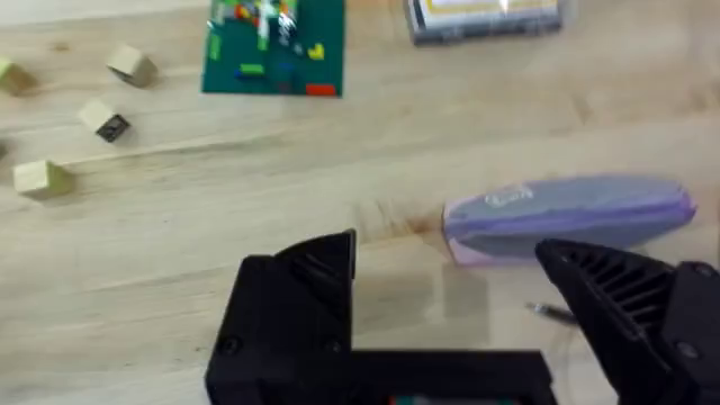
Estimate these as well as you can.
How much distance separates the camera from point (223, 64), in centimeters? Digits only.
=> 48.0
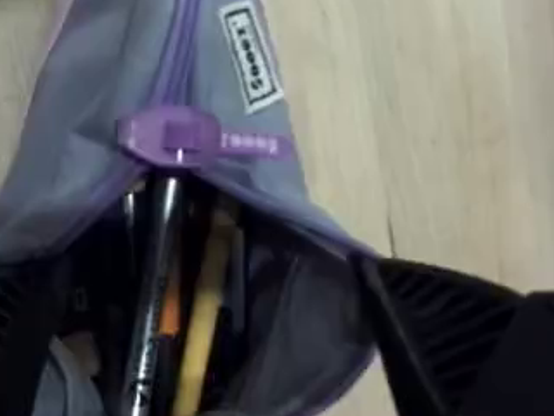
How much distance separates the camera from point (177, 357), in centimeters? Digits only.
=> 23.2
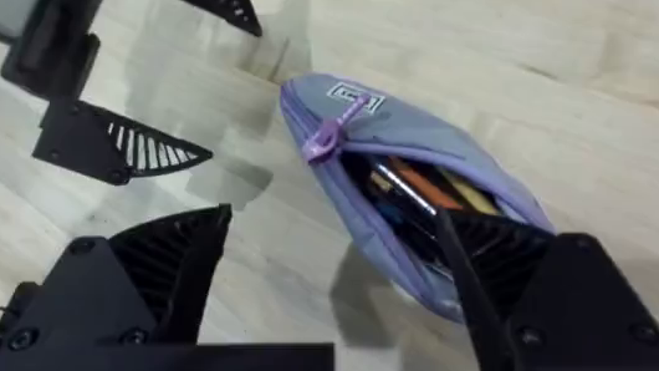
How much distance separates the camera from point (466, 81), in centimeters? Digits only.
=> 36.1
